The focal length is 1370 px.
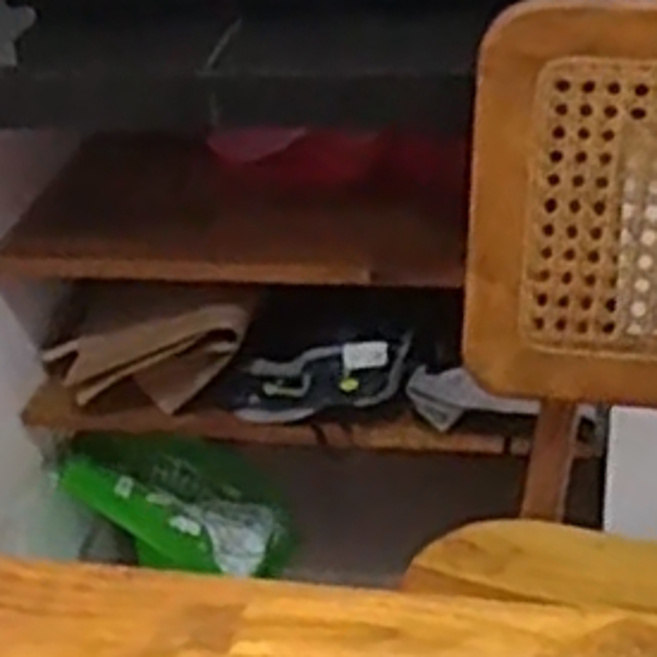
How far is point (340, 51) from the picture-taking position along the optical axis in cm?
153.8

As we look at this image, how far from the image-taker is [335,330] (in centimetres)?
160.9

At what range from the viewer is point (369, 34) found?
1.525 meters

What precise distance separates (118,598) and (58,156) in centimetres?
122.8

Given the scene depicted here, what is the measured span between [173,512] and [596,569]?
2.800ft

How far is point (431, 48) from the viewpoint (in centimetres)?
153.0

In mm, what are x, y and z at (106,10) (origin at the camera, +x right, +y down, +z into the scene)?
(-233, -328, 1477)

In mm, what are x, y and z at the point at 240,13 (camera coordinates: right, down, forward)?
(-95, -331, 1510)

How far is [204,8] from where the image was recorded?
1.496 m

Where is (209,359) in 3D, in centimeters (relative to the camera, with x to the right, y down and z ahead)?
(-13.9, 3.7, 160.2)

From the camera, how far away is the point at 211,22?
151.2cm

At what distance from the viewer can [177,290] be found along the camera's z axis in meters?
1.645

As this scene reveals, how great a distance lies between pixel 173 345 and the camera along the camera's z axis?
63.50 inches

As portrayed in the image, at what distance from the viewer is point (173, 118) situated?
1.585 metres

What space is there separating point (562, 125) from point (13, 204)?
0.955 metres
